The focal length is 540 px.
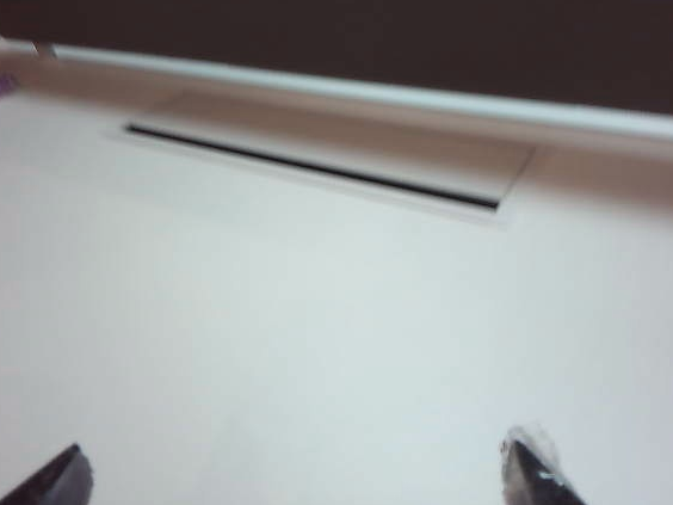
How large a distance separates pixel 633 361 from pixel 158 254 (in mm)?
286

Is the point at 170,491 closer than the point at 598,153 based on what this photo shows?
Yes

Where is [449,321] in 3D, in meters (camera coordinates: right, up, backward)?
(0.060, -0.037, -0.288)

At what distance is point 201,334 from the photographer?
0.984ft

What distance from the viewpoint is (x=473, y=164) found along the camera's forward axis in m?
0.421

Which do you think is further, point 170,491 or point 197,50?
point 197,50

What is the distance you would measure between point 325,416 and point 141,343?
0.116m

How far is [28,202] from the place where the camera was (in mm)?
443

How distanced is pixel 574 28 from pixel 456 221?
0.162m

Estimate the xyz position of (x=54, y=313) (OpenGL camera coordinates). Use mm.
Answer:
(-167, -36, -328)

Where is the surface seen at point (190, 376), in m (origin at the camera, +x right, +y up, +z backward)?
(-0.073, -0.062, -0.277)

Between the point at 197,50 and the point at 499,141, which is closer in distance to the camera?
the point at 499,141

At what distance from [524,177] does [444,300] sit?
0.487 ft

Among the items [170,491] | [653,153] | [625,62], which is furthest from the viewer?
[653,153]

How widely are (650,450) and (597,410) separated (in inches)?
0.99

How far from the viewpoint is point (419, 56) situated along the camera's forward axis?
0.451 meters

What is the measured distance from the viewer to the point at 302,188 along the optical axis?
0.418 metres

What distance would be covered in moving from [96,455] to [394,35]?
0.427 metres

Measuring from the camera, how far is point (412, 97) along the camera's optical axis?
50.7 cm

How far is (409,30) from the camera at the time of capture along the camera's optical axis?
440mm

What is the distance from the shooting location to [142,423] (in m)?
0.257

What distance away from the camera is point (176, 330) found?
1.002 ft

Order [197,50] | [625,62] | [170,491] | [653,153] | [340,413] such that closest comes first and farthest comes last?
[170,491] → [340,413] → [625,62] → [653,153] → [197,50]
